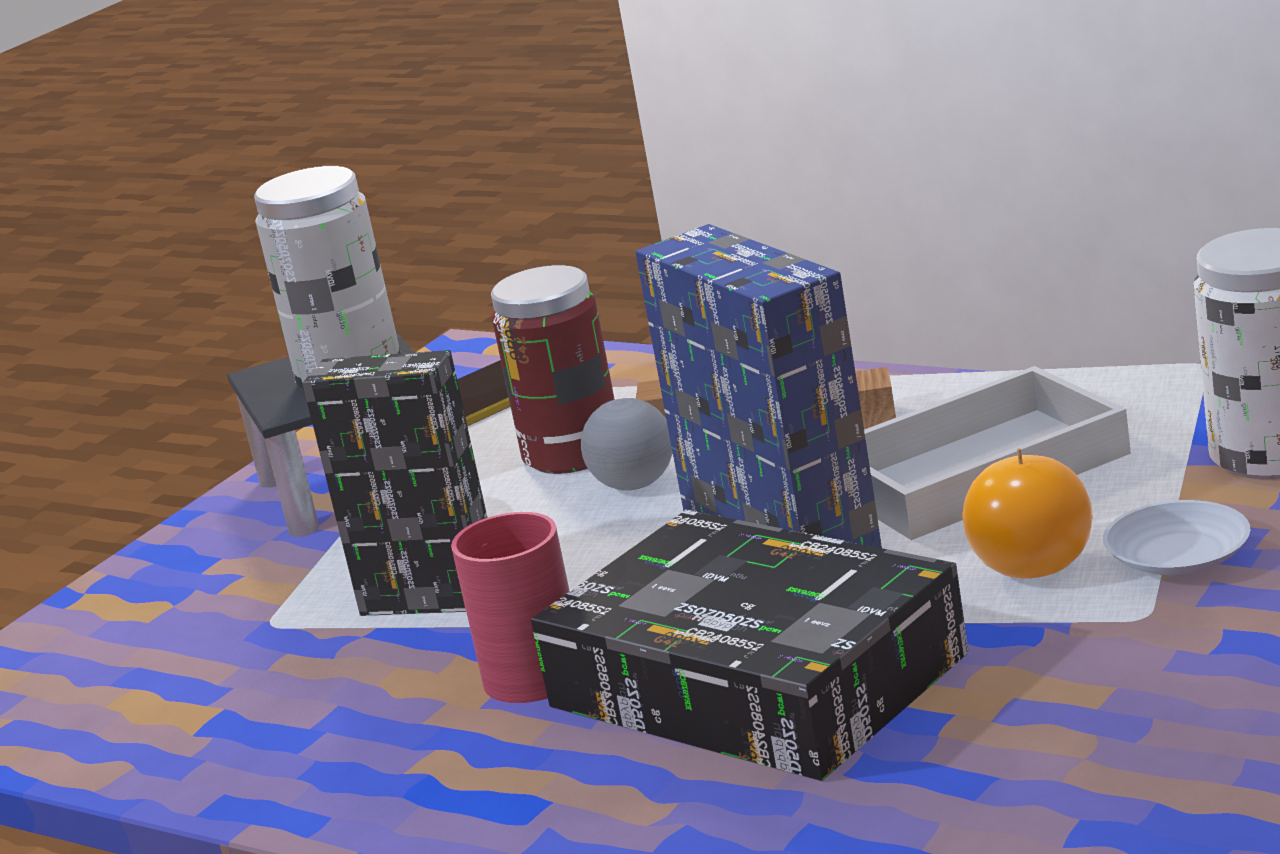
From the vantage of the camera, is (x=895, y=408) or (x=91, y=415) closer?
(x=895, y=408)

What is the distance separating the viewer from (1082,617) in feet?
5.000

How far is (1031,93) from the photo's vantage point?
2.173 m

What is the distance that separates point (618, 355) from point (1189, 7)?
1.810 ft

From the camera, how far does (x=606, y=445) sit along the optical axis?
1.769 meters

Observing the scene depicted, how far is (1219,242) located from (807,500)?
1.064 feet

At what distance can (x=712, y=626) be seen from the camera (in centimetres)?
146.2

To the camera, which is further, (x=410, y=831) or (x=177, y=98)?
(x=177, y=98)

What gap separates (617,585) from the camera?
1.531m

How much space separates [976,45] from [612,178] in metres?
2.777

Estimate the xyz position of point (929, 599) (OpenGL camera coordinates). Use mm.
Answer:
(170, -101, -1466)

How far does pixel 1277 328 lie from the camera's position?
5.239ft

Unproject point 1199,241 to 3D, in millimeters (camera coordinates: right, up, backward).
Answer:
(481, 159, -2146)

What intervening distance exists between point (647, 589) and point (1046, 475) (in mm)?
259

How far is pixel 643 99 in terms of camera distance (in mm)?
2402

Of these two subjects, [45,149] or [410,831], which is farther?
[45,149]

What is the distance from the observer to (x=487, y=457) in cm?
190.6
